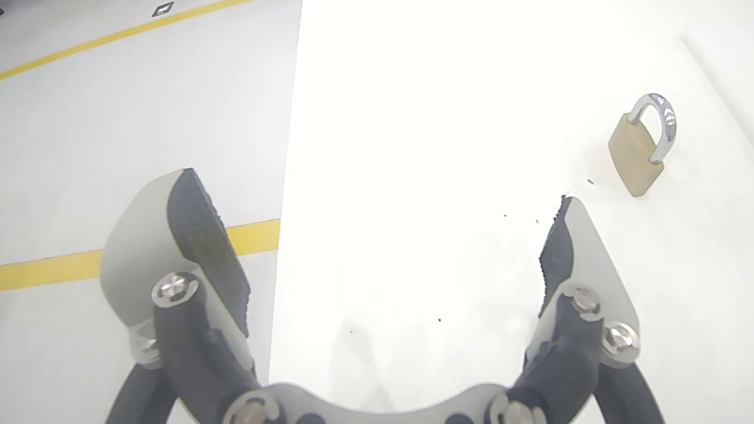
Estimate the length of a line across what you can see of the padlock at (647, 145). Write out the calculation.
Actual size ≈ 3.5 cm
Edge pixels: (614, 129), (666, 155)
Size in the image = √((666 − 614)² + (155 − 129)²) = 58 px
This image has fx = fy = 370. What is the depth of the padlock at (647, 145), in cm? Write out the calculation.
Distance from the camera = focal length × actual size / size in the image = 370 × 3.5 / 58 = 22.3 cm
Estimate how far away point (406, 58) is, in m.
0.34
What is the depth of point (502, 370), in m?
0.20
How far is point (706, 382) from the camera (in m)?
0.17
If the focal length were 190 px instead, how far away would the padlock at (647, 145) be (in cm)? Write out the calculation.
Distance from the camera = focal length × actual size / size in the image = 190 × 3.5 / 58 = 11.5 cm
